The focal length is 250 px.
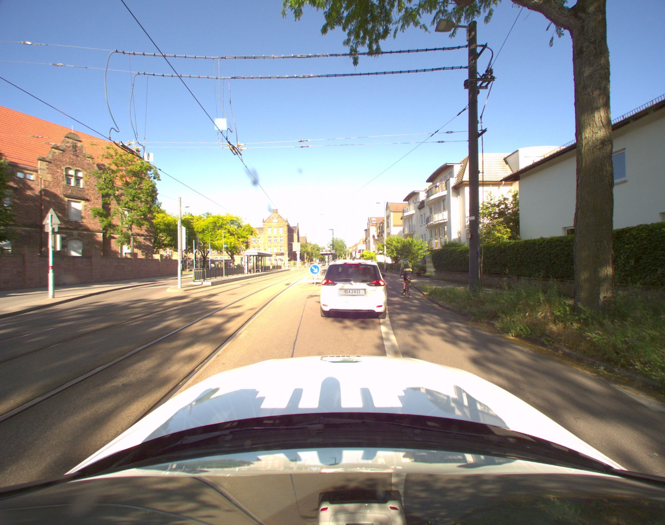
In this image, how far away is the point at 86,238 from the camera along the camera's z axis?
31.5 m

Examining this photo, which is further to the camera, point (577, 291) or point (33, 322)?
point (33, 322)

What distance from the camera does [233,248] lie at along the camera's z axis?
2108 inches

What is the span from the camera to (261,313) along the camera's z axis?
7.56 metres

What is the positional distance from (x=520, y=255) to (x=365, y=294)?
815cm

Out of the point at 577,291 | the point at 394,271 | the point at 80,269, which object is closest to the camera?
the point at 577,291

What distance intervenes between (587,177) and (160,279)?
31.0 m

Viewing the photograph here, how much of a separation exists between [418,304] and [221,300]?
807cm

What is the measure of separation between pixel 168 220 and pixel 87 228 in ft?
84.3

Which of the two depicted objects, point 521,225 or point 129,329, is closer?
point 129,329

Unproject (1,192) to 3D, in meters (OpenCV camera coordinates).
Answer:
(-20.41, -4.10, 15.13)

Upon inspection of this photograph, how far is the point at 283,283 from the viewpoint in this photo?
19437 mm

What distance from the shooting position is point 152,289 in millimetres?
15379

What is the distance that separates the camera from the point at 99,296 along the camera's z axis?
12.9m

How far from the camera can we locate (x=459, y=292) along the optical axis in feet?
27.6

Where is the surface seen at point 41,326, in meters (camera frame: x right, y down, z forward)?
(-7.92, 1.73, 6.67)

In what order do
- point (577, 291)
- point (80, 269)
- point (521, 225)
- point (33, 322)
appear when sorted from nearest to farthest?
1. point (577, 291)
2. point (33, 322)
3. point (521, 225)
4. point (80, 269)

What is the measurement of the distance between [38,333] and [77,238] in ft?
117

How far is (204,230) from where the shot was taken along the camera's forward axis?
185 feet

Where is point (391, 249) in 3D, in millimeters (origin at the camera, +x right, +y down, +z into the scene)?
(7585, -1602, 34952)

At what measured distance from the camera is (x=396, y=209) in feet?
164

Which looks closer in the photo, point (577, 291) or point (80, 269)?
point (577, 291)

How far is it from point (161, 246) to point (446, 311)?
6809cm
